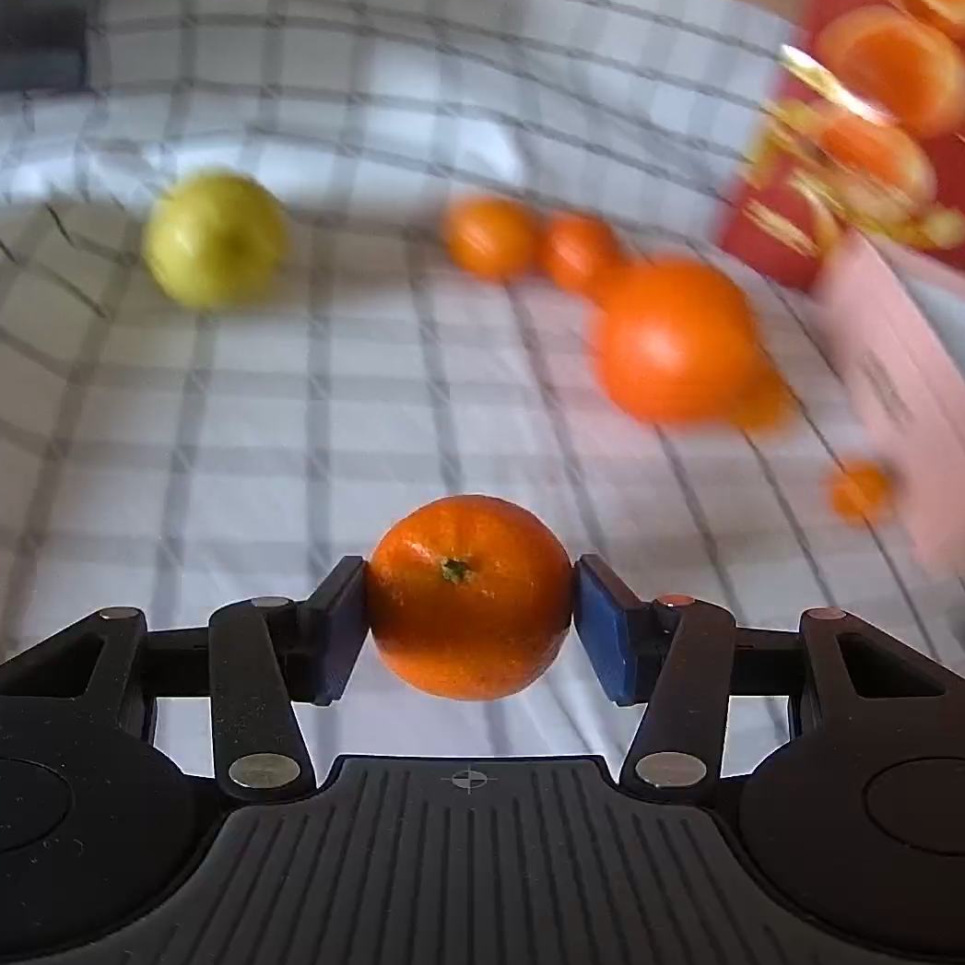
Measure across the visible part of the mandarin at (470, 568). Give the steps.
Physical size ~ 4.2 cm
Endpoints: (470, 495), (470, 701)
Size in the image = 701 - 495 = 206 px
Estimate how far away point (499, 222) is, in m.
0.317
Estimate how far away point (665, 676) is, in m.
0.079
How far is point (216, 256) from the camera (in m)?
0.248
